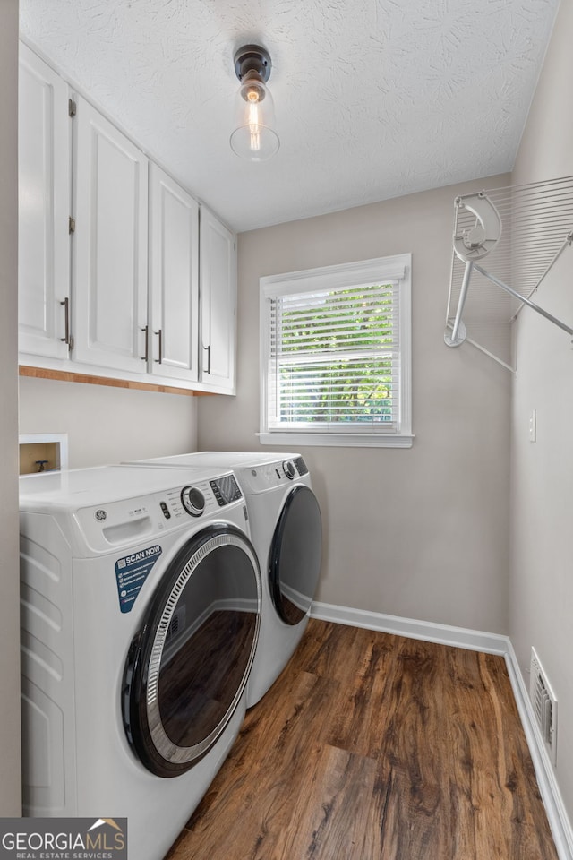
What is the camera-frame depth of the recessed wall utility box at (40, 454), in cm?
164.9
